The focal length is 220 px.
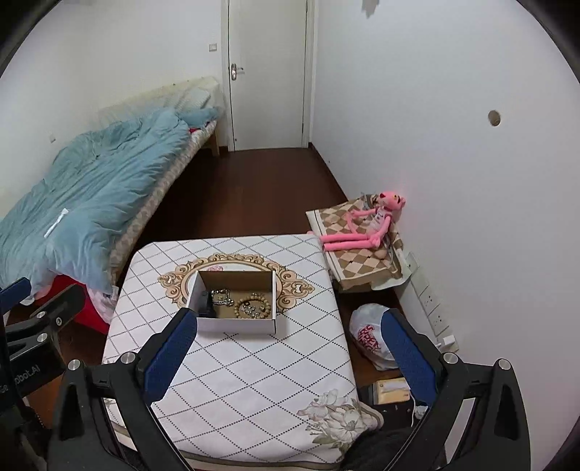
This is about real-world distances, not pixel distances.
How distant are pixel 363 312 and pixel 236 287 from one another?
0.588 m

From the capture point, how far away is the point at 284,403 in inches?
13.44

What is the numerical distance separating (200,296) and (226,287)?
82 mm

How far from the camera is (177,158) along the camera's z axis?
1.168 metres

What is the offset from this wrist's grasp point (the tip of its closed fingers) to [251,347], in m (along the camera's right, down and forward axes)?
(-0.076, 0.174, 0.297)

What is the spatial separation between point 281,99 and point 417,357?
8.391 ft

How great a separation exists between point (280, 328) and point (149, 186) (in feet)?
2.753

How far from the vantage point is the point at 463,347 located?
0.485m

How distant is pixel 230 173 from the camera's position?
1.969m

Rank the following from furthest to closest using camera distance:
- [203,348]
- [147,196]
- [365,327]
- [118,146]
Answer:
[118,146] > [147,196] > [365,327] > [203,348]

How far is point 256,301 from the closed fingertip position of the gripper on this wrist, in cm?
39.7

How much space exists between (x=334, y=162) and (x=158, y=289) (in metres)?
1.628

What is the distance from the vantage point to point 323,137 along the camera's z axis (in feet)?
6.395

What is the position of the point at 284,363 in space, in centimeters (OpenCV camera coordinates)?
(-0.7, 23.3, 40.4)

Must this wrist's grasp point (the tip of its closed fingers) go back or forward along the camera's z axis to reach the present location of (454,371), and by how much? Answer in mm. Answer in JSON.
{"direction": "back", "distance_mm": 74}

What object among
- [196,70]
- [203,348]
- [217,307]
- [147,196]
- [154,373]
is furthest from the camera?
[196,70]

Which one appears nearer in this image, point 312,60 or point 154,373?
point 154,373

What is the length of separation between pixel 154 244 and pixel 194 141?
1.135m

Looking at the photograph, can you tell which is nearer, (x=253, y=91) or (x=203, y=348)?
(x=203, y=348)

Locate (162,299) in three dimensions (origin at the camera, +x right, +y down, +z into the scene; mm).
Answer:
(-319, 136, 496)

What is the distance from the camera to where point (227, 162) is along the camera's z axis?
2.153m

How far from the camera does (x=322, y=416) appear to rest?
32.2 cm

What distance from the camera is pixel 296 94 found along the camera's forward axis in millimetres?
2006

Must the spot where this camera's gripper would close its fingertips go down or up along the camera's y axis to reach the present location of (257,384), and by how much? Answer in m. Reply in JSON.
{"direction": "down", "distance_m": 0.228}

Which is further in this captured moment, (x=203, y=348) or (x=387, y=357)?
(x=387, y=357)

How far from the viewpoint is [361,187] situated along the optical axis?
125.5cm

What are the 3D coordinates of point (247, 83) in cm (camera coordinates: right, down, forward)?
(-42.9, -170.5, 185.7)
